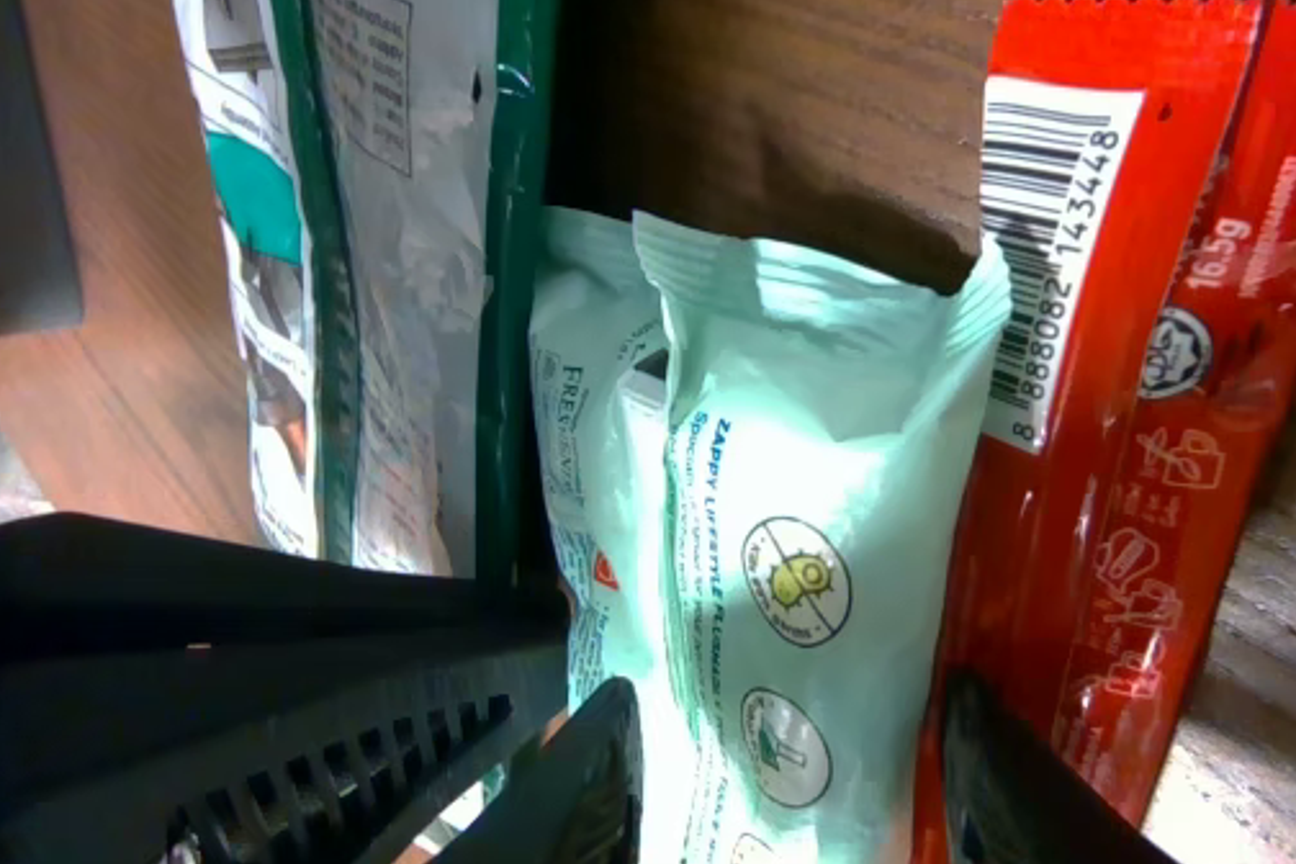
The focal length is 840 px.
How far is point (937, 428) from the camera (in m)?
0.081
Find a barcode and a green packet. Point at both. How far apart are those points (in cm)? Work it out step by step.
Barcode: at (1053, 124), depth: about 7.6 cm
Green packet: at (757, 456), depth: about 9.1 cm
Difference in the image plane: about 4.1 cm
Depth difference = 9.1 - 7.6 = 1.5 cm
Total distance = sqrt(difference in the image plane^2 + depth difference^2) = sqrt(4.1^2 + 1.5^2) = 4.4 cm
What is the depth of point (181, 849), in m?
0.112
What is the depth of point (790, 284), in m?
0.095
